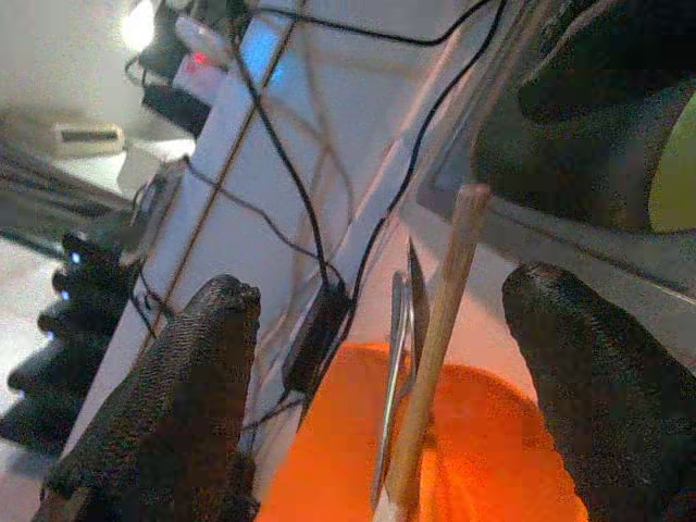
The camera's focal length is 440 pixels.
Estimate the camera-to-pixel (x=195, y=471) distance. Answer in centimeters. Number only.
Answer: 6.8
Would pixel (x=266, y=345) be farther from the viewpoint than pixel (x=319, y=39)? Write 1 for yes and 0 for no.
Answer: 1
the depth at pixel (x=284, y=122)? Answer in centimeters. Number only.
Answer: 46.3
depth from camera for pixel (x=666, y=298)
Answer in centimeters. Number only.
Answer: 15.7
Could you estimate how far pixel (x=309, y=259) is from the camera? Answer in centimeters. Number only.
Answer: 51.8
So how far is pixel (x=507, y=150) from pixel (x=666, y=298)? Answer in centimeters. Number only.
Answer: 26.9
